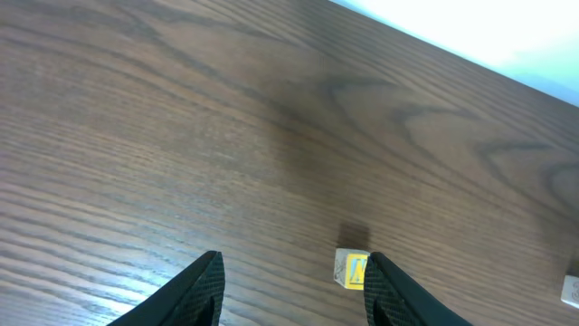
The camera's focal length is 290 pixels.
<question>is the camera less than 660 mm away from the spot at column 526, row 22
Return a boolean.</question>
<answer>True</answer>
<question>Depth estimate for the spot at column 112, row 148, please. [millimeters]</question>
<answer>Approx. 255 mm</answer>
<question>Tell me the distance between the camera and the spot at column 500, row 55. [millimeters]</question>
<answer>Approx. 340 mm</answer>
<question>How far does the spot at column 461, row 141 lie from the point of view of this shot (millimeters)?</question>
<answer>Approx. 329 mm</answer>
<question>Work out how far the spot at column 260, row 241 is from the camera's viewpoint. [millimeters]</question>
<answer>Approx. 271 mm</answer>
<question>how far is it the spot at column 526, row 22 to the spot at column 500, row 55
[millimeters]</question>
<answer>Approx. 50 mm</answer>
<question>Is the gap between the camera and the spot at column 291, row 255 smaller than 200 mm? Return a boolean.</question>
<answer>False</answer>
